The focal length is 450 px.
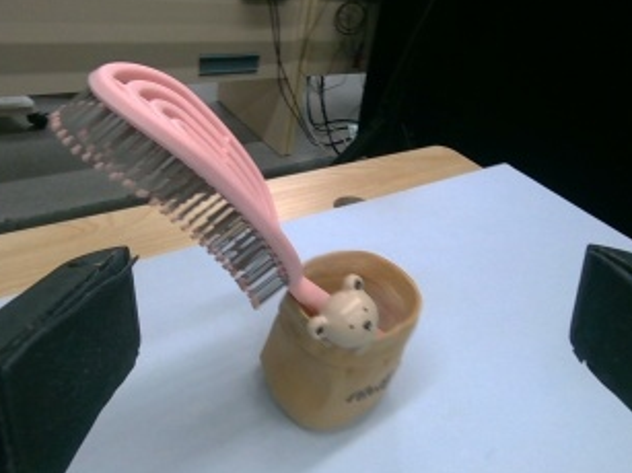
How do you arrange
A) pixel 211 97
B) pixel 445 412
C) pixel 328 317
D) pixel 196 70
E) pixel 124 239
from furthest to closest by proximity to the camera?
pixel 211 97, pixel 196 70, pixel 124 239, pixel 445 412, pixel 328 317

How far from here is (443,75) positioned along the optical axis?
1514mm

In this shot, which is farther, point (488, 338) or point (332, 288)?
point (488, 338)

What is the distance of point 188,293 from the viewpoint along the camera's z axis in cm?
32.6

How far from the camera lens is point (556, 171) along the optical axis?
1311mm

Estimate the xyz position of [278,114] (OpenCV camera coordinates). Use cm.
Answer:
(-14.6, -48.0, 174.6)

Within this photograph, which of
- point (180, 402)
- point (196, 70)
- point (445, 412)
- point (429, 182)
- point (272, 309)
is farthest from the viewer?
point (196, 70)

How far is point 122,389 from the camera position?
10.15 inches

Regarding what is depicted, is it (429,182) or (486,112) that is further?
(486,112)

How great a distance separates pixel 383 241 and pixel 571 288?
178 mm

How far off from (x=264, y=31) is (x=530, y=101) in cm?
85.2

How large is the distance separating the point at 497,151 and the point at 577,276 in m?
1.13

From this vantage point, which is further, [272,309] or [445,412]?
[272,309]

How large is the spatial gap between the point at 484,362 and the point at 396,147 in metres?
1.32

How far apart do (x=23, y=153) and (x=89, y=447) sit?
160.2 cm

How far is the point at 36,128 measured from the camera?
64.65 inches

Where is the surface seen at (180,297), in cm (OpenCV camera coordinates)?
(-9.9, 4.4, 32.2)

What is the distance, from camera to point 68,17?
1.11 m

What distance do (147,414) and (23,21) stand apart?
3.935ft

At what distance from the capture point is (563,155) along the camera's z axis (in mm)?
1282

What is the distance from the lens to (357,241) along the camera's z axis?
414 mm

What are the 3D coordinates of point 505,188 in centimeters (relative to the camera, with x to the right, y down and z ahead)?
(23.3, -6.0, 55.4)

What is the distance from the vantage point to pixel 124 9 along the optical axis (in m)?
1.18
